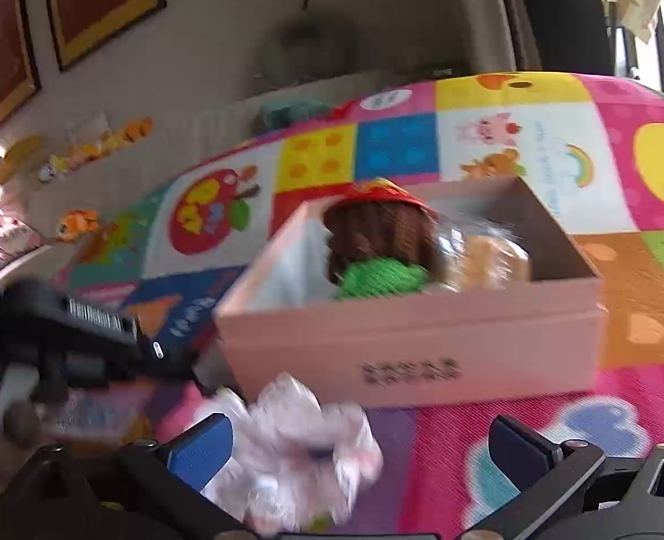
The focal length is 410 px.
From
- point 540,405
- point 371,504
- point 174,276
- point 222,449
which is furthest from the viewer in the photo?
point 174,276

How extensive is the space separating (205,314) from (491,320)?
0.274 meters

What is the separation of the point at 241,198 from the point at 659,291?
0.461 meters

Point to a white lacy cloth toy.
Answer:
(297, 440)

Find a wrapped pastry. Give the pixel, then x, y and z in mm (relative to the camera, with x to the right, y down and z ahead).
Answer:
(494, 263), at (90, -5, 221)

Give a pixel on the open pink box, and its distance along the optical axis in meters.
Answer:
[409, 350], 0.200 meters

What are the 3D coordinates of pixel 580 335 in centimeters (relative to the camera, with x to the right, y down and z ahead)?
(12.1, 2.9, 17.7)

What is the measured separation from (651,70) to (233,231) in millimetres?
3772

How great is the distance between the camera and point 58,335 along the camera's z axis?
0.594ft

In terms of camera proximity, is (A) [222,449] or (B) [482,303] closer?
(A) [222,449]

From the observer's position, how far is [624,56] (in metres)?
2.483

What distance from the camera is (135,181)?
1.409 meters

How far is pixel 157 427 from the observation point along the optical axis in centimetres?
24.4

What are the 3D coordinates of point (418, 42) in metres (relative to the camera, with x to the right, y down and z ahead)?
(0.253, -0.715, 1.149)

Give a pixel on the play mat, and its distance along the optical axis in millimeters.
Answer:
(662, 389), 167 millimeters

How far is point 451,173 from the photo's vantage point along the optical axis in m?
0.430

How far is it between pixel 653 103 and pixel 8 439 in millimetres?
673

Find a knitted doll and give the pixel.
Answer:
[381,246]

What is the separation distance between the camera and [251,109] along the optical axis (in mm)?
1193

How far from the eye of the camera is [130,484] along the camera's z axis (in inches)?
2.83

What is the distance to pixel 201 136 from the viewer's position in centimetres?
126.7

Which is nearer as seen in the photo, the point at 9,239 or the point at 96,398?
the point at 96,398
